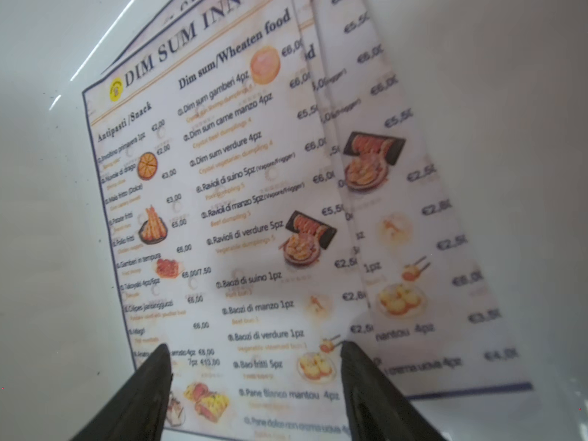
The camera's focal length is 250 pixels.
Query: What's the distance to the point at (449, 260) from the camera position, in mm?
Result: 91 millimetres.
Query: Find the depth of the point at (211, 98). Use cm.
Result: 11.0 centimetres.
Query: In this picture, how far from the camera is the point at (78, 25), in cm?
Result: 12.0 centimetres.
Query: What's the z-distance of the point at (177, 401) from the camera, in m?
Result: 0.130 metres.
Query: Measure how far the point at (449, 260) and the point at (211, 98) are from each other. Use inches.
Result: 4.4 inches.
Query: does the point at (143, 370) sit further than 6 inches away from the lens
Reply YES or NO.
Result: NO.
